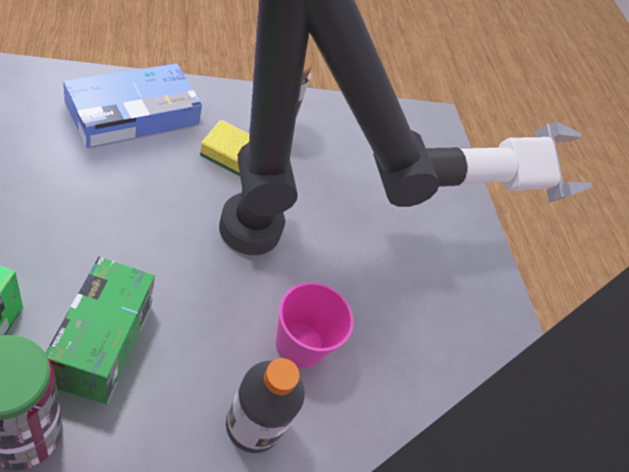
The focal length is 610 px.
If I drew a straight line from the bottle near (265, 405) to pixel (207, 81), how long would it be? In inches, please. Around 22.3 inches.
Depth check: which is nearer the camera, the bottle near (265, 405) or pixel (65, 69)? The bottle near (265, 405).
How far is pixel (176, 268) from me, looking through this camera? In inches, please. Around 29.1 inches.
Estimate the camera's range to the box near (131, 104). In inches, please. Around 32.4 inches.
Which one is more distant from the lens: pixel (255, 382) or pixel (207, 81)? Pixel (207, 81).
